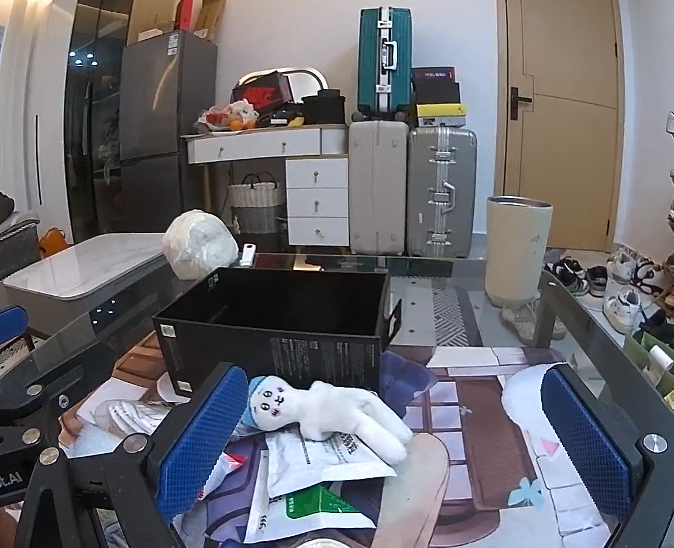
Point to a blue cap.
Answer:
(253, 400)

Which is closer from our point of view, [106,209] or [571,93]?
[571,93]

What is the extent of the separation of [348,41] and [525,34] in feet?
3.709

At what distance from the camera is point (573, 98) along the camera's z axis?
5.635ft

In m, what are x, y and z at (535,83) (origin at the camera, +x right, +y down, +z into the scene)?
(1.186, -1.200, 1.755)

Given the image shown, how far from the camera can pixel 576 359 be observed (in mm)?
280

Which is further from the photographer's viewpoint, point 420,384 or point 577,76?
point 577,76

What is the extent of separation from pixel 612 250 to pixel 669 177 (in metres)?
0.740

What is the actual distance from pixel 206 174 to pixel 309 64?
945 mm

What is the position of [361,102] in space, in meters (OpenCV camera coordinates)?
(0.100, -0.869, 1.684)

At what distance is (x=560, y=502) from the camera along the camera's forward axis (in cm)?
14.9

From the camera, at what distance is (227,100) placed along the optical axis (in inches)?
87.59

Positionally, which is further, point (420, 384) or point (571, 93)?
point (571, 93)

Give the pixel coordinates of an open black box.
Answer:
[285,331]

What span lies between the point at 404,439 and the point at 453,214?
1.645 metres

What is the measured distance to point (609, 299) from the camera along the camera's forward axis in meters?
1.176

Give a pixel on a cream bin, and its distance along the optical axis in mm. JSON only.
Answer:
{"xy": [516, 249], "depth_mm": 377}

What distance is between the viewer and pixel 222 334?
23.9 centimetres

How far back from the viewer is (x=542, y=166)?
1930mm

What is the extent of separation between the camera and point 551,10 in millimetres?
1534
